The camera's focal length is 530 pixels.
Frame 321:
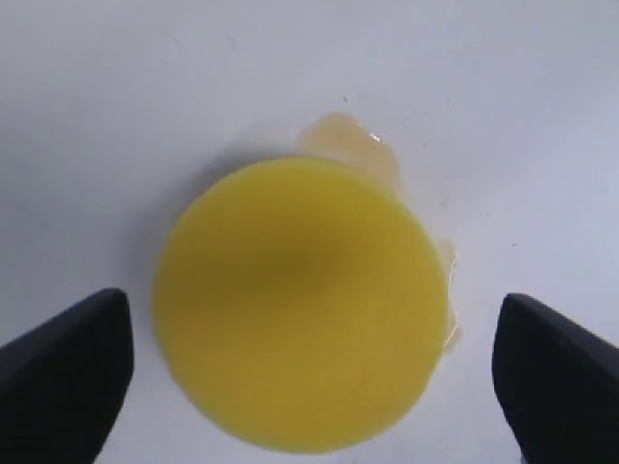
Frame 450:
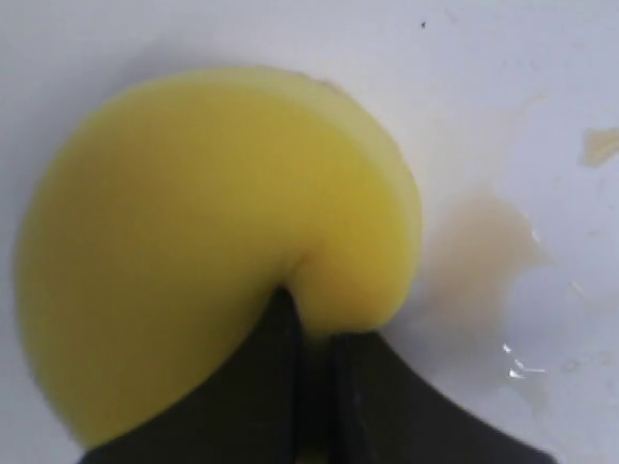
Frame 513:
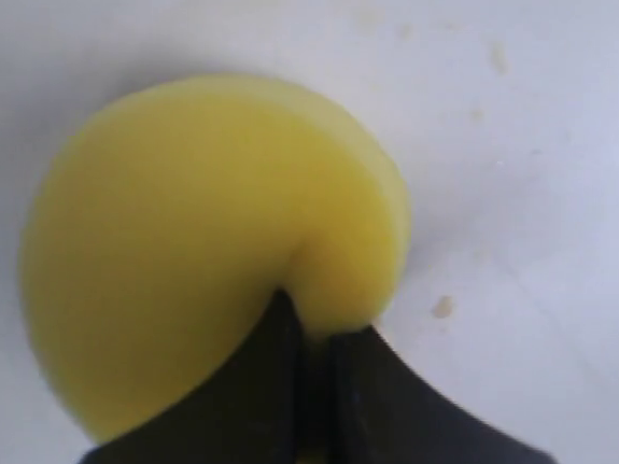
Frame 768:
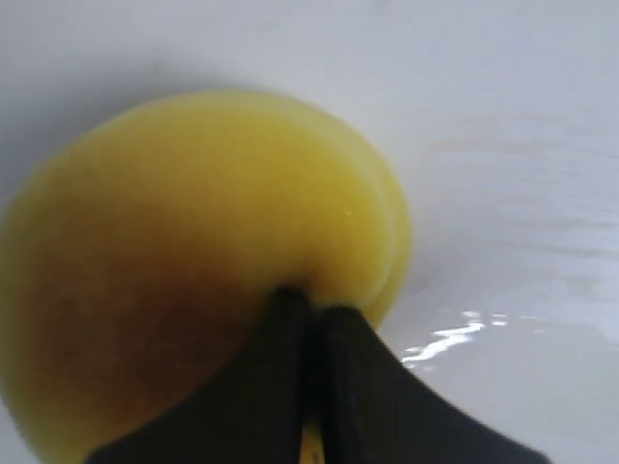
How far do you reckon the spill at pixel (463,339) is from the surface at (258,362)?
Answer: about 0.068 m
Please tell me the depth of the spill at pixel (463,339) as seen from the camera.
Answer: about 0.135 m
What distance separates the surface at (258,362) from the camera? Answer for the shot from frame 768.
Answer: about 0.085 m
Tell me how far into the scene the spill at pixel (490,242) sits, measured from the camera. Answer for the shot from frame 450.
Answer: about 0.117 m
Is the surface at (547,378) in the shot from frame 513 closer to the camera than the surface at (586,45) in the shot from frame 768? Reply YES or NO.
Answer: NO
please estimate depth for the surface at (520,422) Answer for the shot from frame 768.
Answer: about 0.138 m
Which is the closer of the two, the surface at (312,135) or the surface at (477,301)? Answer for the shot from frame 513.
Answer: the surface at (312,135)
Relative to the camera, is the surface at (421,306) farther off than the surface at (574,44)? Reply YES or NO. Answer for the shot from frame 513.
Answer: YES
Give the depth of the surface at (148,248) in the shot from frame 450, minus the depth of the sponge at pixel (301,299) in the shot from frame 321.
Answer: -0.054 m
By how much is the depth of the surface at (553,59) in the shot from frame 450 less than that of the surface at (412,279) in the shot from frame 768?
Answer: 0.029 m
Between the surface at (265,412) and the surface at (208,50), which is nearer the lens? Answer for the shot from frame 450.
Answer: the surface at (265,412)
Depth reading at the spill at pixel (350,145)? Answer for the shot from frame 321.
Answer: about 0.197 m
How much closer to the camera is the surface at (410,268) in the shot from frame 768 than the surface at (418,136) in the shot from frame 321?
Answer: 0.061 m
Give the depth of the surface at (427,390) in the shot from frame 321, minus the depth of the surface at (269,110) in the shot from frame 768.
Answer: 0.086 m
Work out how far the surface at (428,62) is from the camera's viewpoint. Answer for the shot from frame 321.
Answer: about 0.189 m
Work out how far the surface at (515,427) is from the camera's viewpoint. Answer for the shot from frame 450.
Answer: about 0.125 m
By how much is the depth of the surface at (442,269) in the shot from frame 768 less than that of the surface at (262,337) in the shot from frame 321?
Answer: 0.048 m
